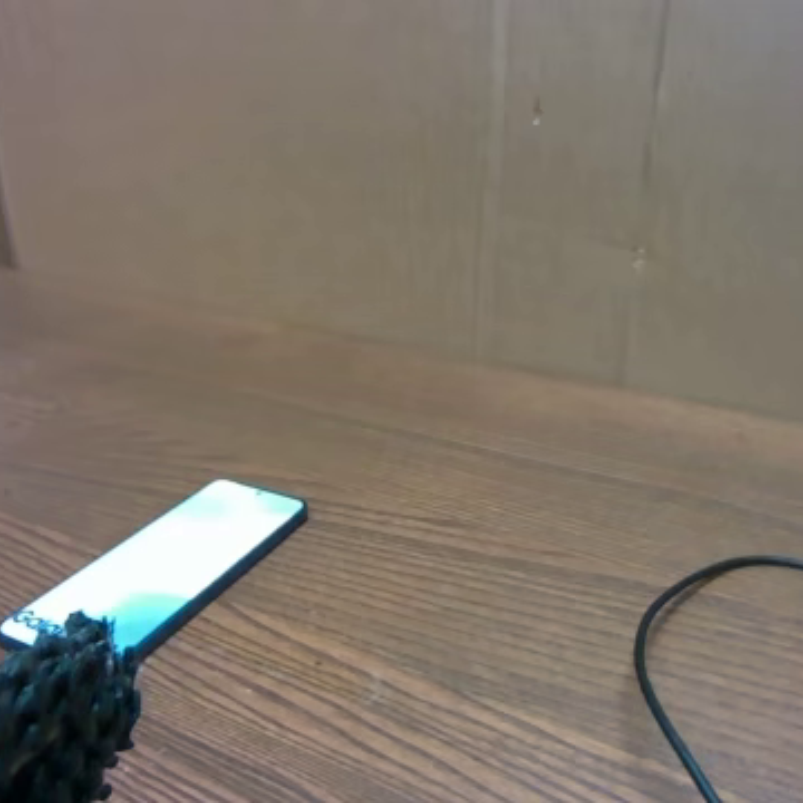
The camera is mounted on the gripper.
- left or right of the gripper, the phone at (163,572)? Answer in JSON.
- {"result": "left"}
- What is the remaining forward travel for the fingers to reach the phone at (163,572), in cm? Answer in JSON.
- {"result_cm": 24.0}
